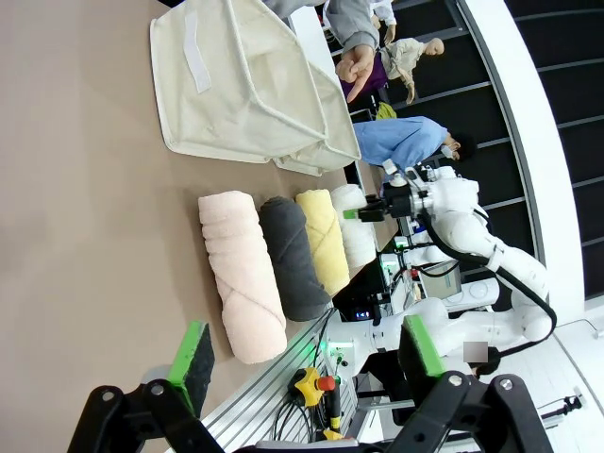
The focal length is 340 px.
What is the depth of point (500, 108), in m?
3.476
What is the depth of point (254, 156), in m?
0.585
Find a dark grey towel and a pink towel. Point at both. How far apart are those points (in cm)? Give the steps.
Dark grey towel: pixel (305, 299), depth ≈ 54.0 cm
Pink towel: pixel (240, 260), depth ≈ 40.1 cm
Offset across the image ≈ 10.9 cm
Depth offset = 54.0 - 40.1 = 13.9 cm
Total distance = √(offset across the image² + depth offset²) = √(10.9² + 13.9²) = 17.7 cm
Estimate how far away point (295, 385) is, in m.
0.783
